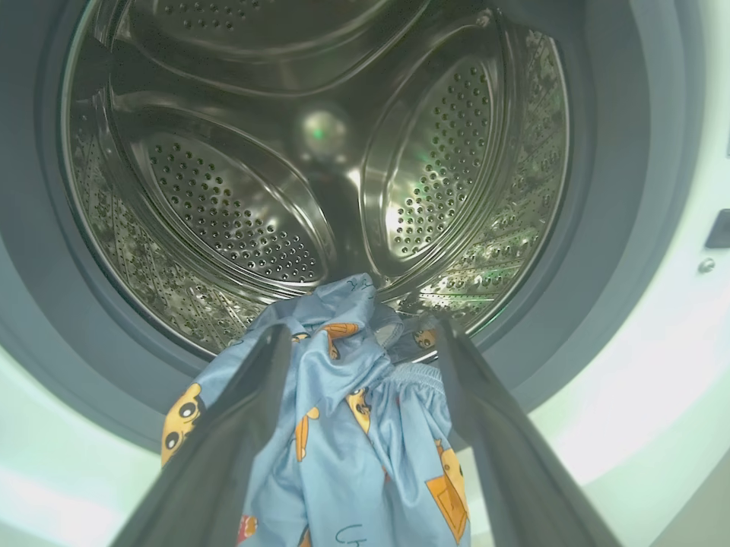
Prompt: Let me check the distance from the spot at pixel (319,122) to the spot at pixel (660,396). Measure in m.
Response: Approximately 0.435 metres.

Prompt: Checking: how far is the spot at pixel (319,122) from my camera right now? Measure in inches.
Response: I'd estimate 18.6 inches.

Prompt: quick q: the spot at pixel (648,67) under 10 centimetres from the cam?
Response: No

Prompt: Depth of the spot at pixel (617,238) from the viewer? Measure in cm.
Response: About 19.6 centimetres.

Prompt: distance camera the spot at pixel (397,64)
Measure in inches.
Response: Roughly 18.2 inches.

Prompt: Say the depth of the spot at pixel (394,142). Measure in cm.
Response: Estimated at 50.2 centimetres.

